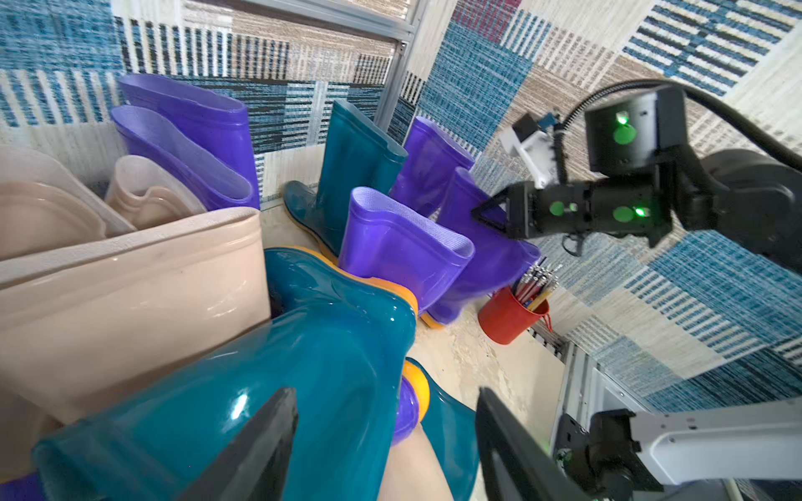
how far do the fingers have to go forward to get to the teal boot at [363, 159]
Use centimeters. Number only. 42.9
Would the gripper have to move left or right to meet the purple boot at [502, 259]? right
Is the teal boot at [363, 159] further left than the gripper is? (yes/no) yes
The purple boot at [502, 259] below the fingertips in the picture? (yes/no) no
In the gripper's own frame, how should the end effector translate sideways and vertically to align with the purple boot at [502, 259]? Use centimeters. right 15.9, down 10.6
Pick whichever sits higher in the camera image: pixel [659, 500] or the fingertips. the fingertips
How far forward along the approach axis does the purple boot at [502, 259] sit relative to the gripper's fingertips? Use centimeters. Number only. 27.4
